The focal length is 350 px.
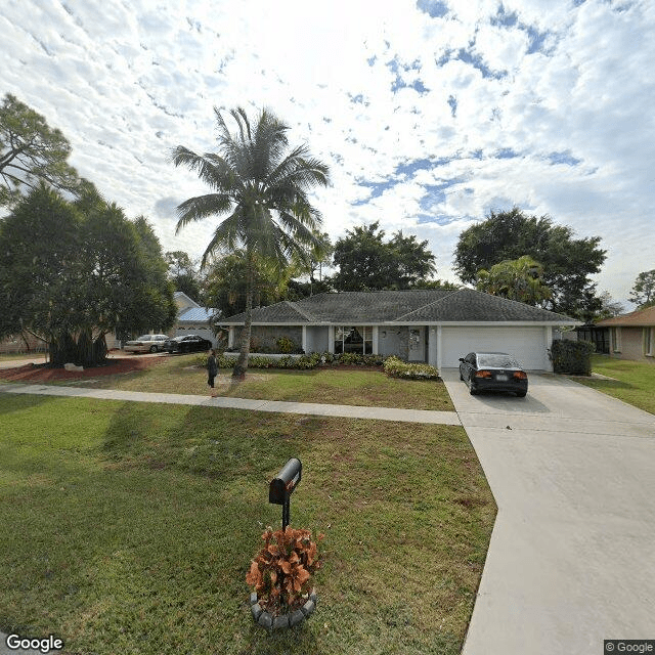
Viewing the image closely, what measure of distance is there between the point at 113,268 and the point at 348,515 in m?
19.1

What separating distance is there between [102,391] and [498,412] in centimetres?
1359

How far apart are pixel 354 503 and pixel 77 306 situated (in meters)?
18.0

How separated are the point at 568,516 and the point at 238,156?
1551 cm

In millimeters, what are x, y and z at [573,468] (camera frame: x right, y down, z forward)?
(4218, 2412, 5926)

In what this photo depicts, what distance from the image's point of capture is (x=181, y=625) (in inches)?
111

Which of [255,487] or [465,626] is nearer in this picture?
[465,626]

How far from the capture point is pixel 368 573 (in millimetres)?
3430

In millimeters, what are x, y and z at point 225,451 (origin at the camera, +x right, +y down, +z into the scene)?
(-2016, 2461, 6844)

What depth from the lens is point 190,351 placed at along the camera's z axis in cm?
2919

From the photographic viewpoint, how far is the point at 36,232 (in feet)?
57.0

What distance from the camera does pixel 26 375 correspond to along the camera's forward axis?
17156 millimetres

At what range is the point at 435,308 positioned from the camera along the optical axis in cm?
1914

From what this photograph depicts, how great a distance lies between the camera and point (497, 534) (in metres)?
4.06

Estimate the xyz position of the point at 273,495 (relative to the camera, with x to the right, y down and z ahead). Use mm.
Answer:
(-450, 1409, 2895)

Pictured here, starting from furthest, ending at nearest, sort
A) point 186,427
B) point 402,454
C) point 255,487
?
point 186,427
point 402,454
point 255,487

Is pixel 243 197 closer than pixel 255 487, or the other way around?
pixel 255 487

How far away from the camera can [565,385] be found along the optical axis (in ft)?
44.4

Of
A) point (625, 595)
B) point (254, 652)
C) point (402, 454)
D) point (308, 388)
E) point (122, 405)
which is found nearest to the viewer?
point (254, 652)

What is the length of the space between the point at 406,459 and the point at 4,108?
26725 mm

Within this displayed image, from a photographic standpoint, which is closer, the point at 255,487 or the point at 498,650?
the point at 498,650

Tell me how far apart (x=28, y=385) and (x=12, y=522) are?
13527 mm

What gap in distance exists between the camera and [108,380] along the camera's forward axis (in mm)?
15727
